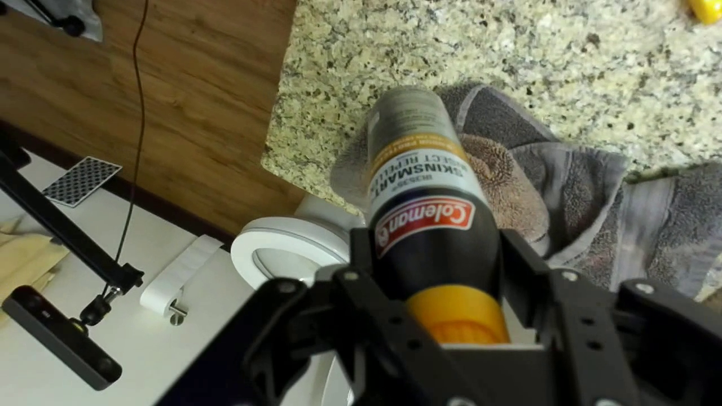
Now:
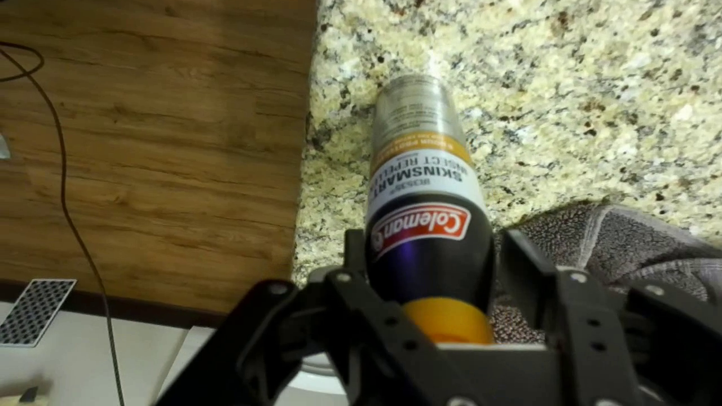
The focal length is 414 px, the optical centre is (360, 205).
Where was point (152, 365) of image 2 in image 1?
[161, 254]
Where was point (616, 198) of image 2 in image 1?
[503, 82]
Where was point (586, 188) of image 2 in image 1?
[484, 69]
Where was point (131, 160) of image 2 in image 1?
[196, 70]
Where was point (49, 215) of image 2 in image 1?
[117, 101]
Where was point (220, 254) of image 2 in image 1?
[245, 178]
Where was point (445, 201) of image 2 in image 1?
moved
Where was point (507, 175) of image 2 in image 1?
[430, 45]
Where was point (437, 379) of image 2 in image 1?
on the gripper
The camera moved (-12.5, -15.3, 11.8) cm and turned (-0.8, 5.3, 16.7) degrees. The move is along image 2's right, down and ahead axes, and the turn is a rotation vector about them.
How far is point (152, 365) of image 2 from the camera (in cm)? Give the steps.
Match in image 1: (161, 254)
Lens distortion: small
Corrected for the turn = (161, 254) rotated by (0.8, -5.3, -16.7) degrees = (136, 314)
Parallax in y = 314 - 365 = -51 px
Pixels from centre = 314 - 205 = 109 px
Depth = (focal length * move down - pixels from centre * move ahead) / parallax = (414 * (-15.3) - 109 * 11.8) / (-51) = (-6334.2 - 1286.2) / (-51) = -7620.4 / (-51) = 149.4 cm
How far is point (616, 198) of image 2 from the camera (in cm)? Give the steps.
Match in image 1: (503, 82)
Lens distortion: small
Corrected for the turn = (503, 82) rotated by (0.8, -5.3, -16.7) degrees = (421, 49)
Parallax in x = 421 - 616 = -195 px
Pixels from centre = 421 - 360 = 61 px
Depth = (focal length * move right - pixels from centre * move ahead) / parallax = (414 * (-12.5) - 61 * 11.8) / (-195) = (-5175 - 719.8) / (-195) = -5894.8 / (-195) = 30.2 cm
